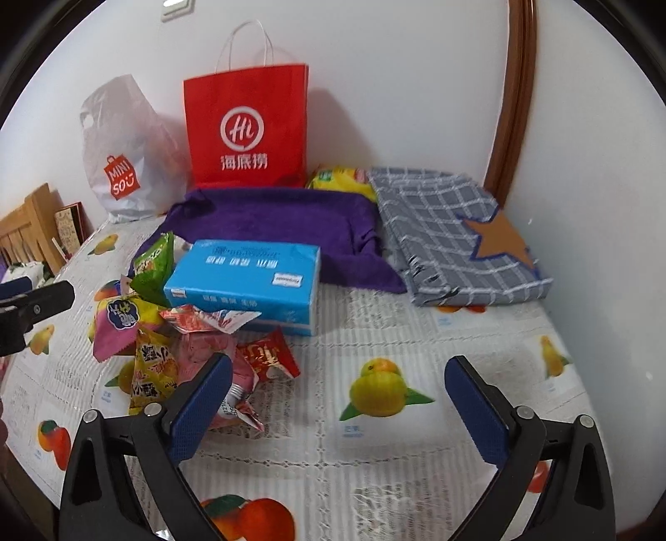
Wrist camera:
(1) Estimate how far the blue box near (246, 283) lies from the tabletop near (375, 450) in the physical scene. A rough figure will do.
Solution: About 7 inches
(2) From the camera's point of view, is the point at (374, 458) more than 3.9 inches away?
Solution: Yep
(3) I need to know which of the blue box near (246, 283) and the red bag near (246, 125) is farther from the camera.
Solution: The red bag
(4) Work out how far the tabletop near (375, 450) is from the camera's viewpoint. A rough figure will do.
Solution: About 7 inches
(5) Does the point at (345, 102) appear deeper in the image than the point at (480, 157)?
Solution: Nope
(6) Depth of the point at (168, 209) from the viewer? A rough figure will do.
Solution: About 17 inches
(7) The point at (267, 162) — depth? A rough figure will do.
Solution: About 16 inches
